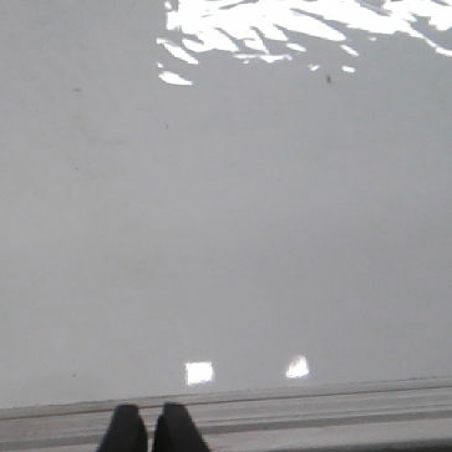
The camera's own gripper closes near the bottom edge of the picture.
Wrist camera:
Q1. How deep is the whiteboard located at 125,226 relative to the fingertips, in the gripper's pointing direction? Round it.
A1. 12 centimeters.

